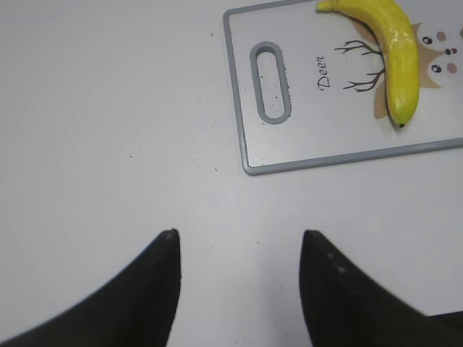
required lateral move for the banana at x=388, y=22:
right
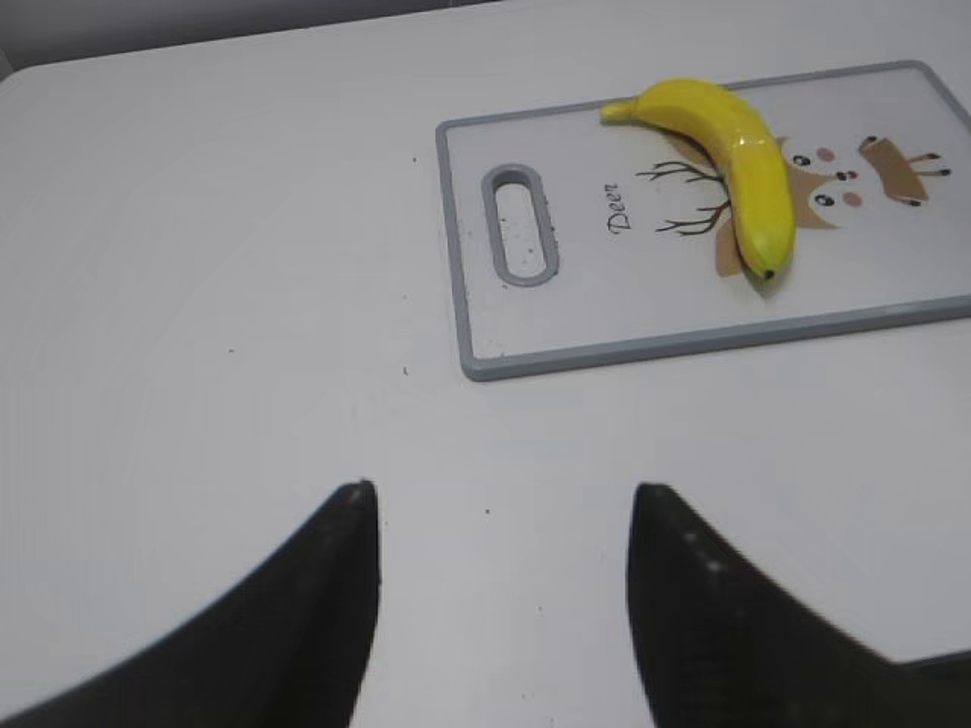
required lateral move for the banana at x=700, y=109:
right
